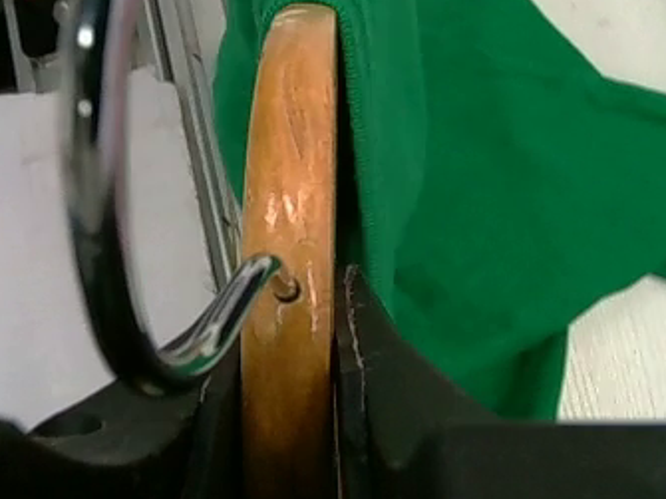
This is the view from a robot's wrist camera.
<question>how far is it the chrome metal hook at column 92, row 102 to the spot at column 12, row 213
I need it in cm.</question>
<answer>43.5</answer>
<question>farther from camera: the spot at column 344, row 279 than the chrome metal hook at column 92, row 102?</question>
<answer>Yes.</answer>
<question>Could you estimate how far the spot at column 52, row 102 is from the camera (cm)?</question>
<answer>46.2</answer>
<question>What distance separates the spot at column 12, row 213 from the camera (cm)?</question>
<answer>45.8</answer>
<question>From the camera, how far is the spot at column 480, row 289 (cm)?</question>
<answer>39.7</answer>
